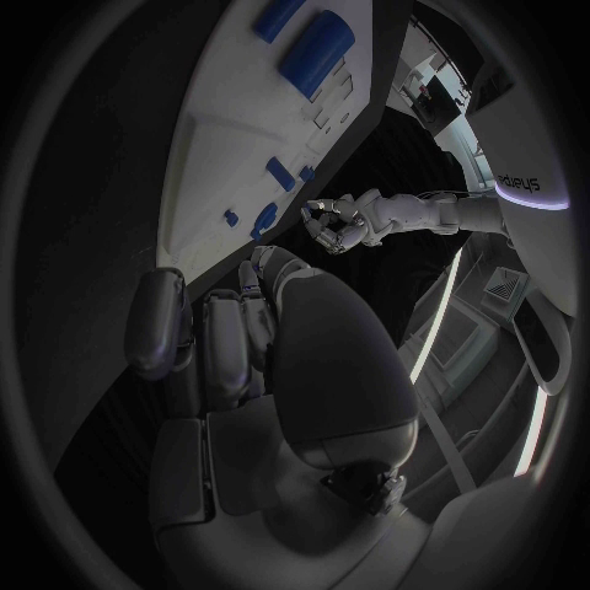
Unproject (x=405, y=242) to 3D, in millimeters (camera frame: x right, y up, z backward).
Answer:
(903, 326, -1101)

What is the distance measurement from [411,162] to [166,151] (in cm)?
174.3

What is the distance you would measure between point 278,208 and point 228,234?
0.187 meters

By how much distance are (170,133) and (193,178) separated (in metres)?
0.032

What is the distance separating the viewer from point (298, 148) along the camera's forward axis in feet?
0.719

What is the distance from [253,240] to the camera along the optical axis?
442mm

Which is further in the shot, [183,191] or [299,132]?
[299,132]

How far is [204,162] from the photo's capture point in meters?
0.096

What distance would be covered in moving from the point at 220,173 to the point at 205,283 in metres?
0.264

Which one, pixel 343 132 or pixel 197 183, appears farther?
pixel 343 132

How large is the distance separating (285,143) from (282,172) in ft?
0.126

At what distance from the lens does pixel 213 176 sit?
0.377 feet

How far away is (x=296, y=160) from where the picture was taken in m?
0.250

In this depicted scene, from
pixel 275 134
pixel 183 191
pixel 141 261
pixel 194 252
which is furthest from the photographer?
pixel 194 252

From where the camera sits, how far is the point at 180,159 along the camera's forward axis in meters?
0.082

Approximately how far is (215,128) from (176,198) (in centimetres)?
4.9

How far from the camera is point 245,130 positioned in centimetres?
10.6

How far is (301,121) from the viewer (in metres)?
0.168

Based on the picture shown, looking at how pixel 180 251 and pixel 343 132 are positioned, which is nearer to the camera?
pixel 180 251

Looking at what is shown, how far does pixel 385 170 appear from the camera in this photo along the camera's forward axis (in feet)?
3.550

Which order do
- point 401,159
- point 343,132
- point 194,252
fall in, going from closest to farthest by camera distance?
point 194,252
point 343,132
point 401,159

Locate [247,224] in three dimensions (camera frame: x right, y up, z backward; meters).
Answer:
(-0.080, 0.105, -0.294)

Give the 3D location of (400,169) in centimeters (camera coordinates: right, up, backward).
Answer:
(94.1, 86.2, -108.3)
